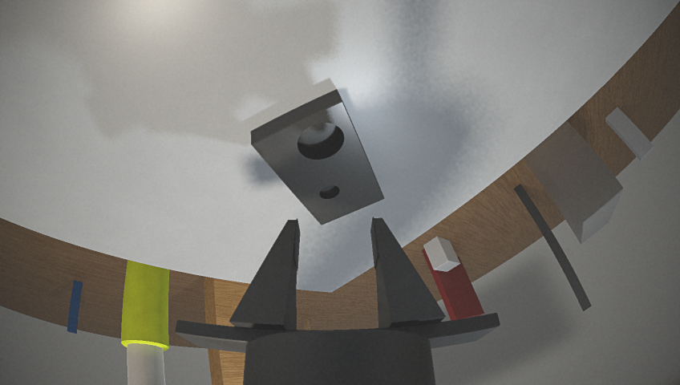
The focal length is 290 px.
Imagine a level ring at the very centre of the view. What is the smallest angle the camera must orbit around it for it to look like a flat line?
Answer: approximately 37 deg
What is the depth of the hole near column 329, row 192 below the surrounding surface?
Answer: approximately 0.005 m
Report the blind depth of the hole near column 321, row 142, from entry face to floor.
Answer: approximately 0.008 m
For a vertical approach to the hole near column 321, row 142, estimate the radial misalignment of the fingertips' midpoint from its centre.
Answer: approximately 0.023 m
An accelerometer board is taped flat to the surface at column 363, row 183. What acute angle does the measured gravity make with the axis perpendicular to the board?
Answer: approximately 0 deg
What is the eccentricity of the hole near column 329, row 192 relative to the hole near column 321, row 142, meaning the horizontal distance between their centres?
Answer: approximately 0.042 m
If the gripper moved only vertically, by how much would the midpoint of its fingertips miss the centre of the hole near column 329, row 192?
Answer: approximately 0.019 m
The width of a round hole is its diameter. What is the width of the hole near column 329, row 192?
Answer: approximately 0.013 m
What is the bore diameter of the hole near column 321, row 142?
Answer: approximately 0.024 m
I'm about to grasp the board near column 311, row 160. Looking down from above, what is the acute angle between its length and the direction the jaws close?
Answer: approximately 70 deg
